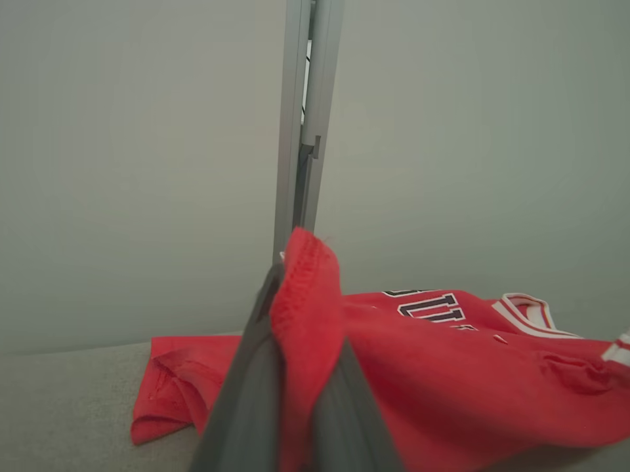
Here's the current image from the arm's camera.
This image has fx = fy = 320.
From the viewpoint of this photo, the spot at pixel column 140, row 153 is 43 centimeters away.
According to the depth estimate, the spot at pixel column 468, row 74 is 52 centimeters from the camera.
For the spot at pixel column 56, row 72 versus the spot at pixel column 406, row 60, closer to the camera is the spot at pixel column 56, row 72.
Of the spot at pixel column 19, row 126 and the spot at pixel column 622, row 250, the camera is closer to the spot at pixel column 19, row 126.
